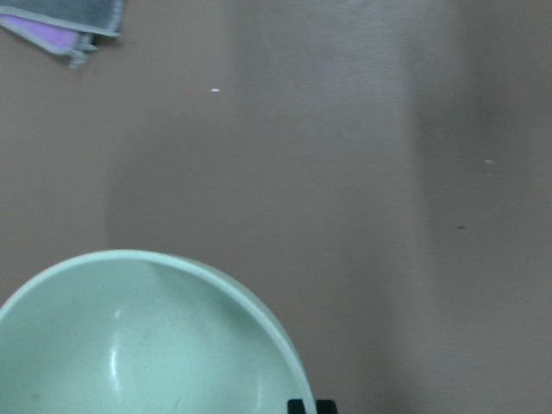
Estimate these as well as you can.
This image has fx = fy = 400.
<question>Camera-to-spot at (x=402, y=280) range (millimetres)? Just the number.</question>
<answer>248</answer>
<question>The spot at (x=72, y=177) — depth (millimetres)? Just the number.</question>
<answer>284</answer>
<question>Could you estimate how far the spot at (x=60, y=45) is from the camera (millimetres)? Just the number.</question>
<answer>280</answer>
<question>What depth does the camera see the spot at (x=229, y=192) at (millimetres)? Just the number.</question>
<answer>266</answer>
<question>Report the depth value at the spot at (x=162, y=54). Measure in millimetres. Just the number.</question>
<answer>274</answer>
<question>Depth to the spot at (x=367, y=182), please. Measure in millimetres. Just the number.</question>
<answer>252</answer>
